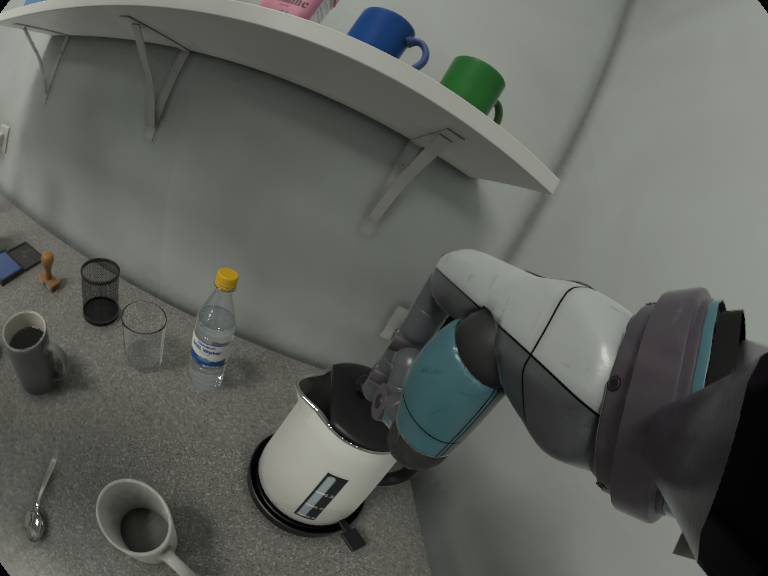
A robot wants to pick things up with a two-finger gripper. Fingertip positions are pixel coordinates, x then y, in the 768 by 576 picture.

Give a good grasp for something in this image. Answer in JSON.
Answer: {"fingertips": [[119, 342], [168, 344]]}

